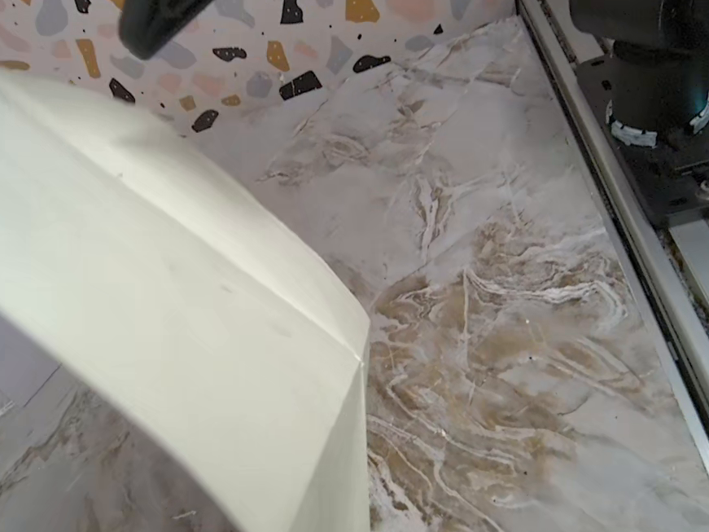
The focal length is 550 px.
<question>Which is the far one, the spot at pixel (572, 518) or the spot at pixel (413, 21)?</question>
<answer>spot at pixel (413, 21)</answer>
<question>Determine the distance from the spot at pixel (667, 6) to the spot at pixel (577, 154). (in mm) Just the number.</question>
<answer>138</answer>
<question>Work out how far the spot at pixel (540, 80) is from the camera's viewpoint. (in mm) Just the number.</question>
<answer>537</answer>
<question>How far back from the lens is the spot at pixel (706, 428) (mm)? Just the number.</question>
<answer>291</answer>
